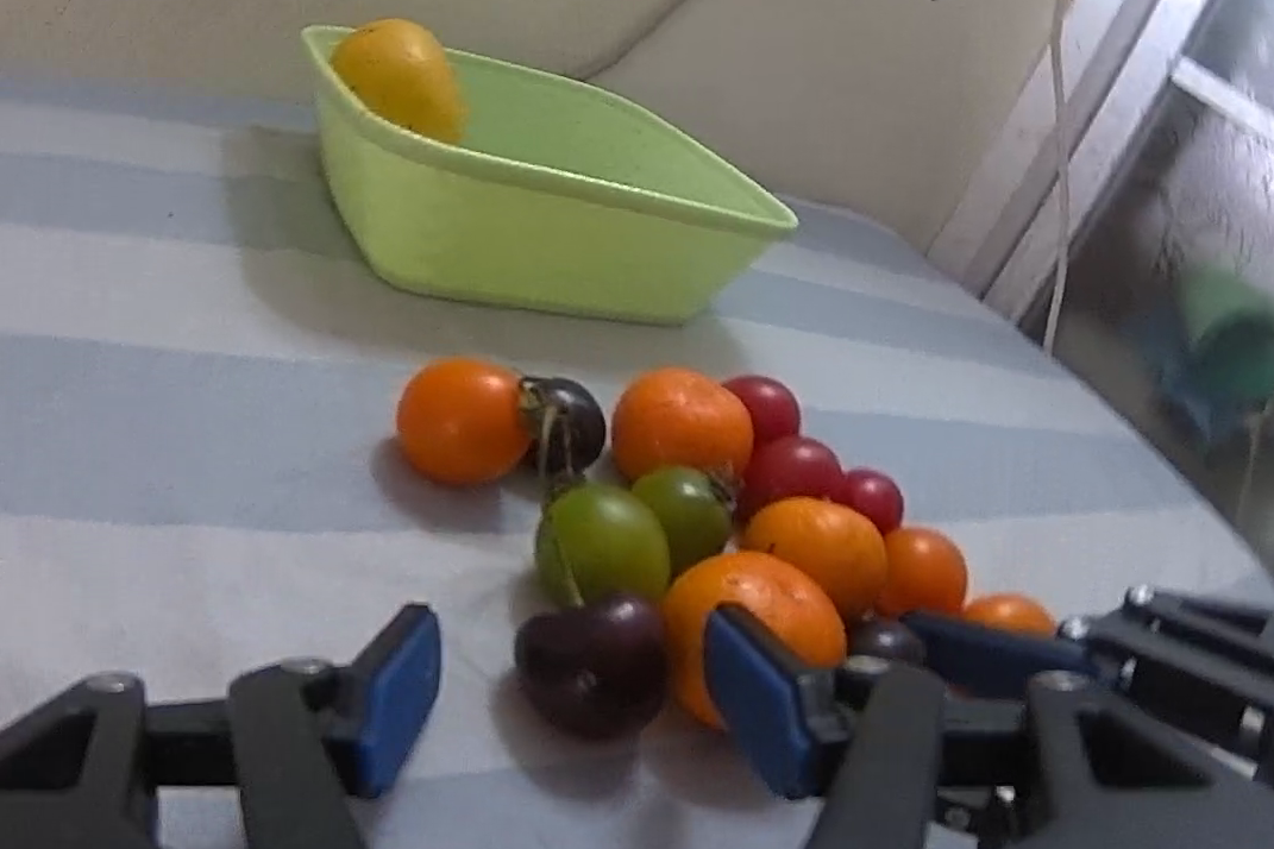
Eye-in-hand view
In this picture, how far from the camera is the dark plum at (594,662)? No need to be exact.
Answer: 16 centimetres.
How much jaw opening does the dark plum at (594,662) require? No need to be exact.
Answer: 3 centimetres.
